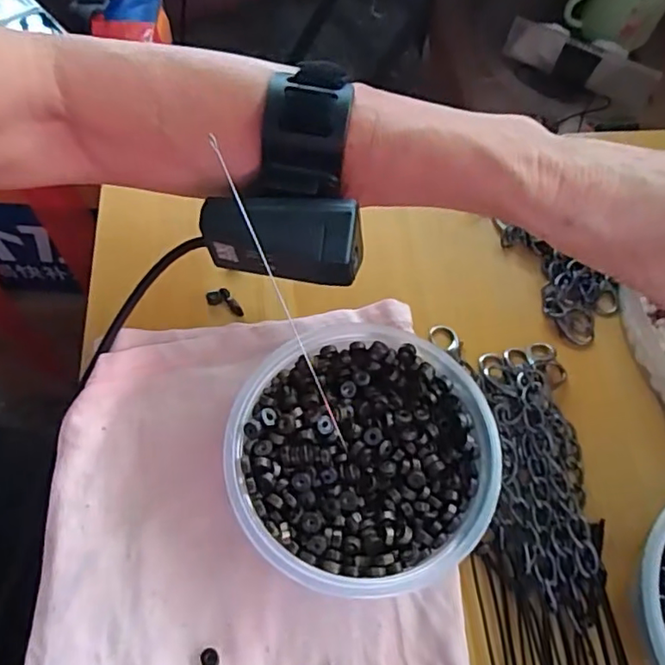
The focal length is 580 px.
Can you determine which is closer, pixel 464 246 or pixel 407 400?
pixel 407 400

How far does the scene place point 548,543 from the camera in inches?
10.24

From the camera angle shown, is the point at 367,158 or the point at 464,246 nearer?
the point at 367,158

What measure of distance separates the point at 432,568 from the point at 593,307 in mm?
185

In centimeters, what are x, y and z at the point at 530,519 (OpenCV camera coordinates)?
(9.1, 8.6, 26.5)

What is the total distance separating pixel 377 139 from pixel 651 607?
0.710 ft

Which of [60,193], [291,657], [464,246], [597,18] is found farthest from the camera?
[597,18]

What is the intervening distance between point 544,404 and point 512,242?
0.346ft

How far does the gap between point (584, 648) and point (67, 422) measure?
0.832 feet

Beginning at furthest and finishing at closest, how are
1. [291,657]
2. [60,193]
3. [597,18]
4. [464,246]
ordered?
1. [597,18]
2. [60,193]
3. [464,246]
4. [291,657]

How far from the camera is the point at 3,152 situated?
0.235m

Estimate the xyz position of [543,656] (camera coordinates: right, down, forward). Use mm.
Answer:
(89, 136, 242)

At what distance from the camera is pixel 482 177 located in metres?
0.243

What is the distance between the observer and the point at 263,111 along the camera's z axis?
24.9 cm

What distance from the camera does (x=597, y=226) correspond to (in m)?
0.243

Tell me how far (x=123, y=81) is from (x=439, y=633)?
268 mm

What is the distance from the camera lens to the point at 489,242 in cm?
34.6

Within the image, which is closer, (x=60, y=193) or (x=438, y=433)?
(x=438, y=433)

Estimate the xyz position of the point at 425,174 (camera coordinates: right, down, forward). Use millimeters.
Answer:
(40, -68, 247)

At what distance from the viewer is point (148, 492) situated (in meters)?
0.269

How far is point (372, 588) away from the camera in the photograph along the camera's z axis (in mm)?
217

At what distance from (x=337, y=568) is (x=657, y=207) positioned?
19.6cm

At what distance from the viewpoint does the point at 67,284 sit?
0.583m
